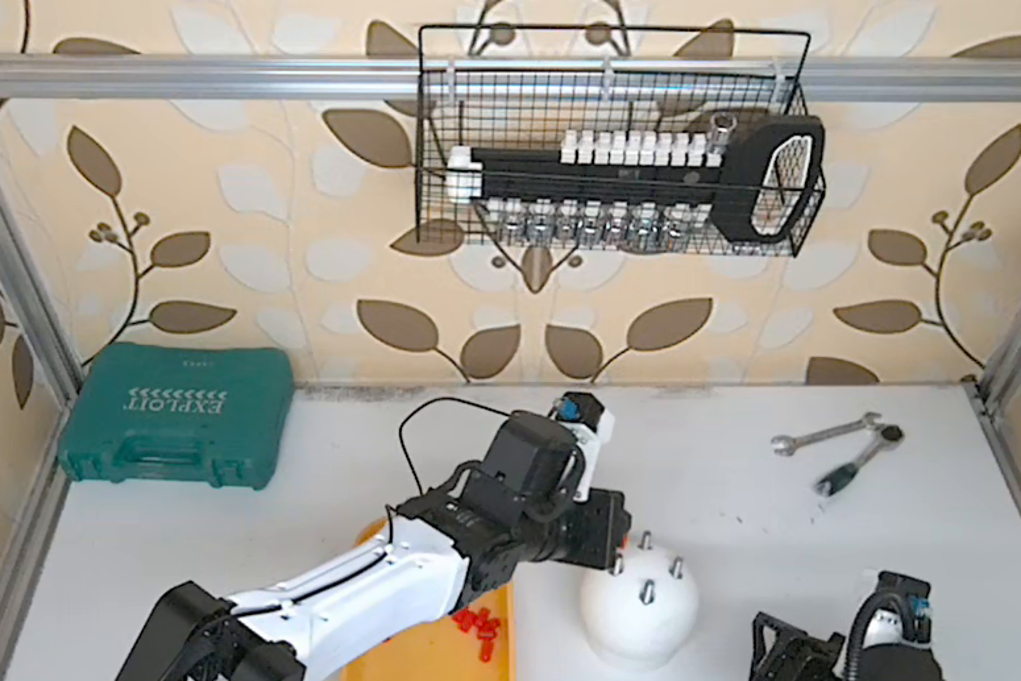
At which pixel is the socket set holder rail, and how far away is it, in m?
(751, 177), 0.848 m
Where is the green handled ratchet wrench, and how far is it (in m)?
(834, 480), 1.116 m
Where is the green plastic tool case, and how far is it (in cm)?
(141, 414), 113.9 cm
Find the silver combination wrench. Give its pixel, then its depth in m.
(785, 443), 1.169 m
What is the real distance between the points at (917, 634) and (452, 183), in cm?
52.6
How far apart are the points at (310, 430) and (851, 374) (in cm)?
70.1
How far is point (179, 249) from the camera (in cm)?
111.4
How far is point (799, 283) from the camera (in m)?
1.15
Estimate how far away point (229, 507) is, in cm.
111.9
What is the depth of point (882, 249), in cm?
111.4
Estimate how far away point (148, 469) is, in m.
1.11
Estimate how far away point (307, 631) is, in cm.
54.1
